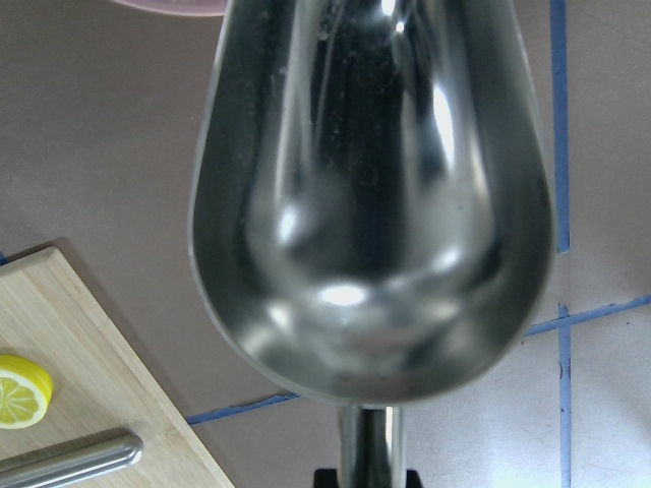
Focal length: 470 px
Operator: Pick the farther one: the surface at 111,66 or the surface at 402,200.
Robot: The surface at 111,66
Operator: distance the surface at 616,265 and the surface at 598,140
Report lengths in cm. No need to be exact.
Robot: 12 cm
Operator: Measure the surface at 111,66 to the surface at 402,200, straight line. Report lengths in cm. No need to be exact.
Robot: 22 cm
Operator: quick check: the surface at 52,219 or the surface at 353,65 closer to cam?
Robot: The surface at 353,65
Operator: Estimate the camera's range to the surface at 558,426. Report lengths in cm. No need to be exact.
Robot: 47 cm
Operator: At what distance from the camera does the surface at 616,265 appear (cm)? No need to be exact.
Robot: 38 cm
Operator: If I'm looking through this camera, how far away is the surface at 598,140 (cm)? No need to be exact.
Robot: 33 cm
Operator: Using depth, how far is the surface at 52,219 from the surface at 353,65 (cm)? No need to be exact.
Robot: 26 cm
